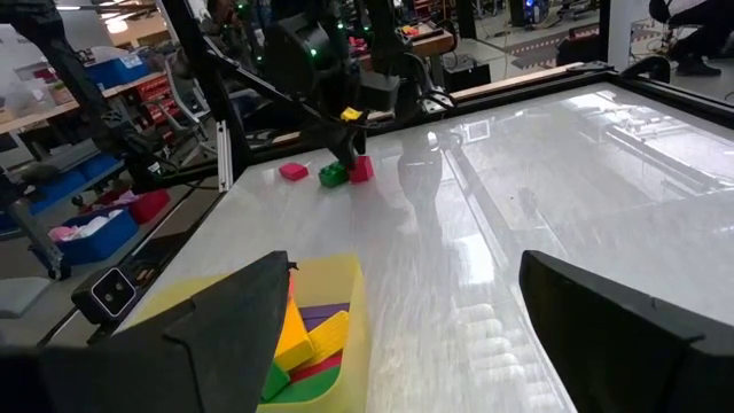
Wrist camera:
State the gripper-frame displacement from the fingertips to the yellow tray at [327, 279].
A. right 4.2 centimetres, up 10.6 centimetres, forward 17.0 centimetres
B. right 4.2 centimetres, down 10.6 centimetres, forward 17.0 centimetres
C. left 4.2 centimetres, down 10.6 centimetres, forward 17.0 centimetres
D. left 4.2 centimetres, up 10.6 centimetres, forward 17.0 centimetres
C
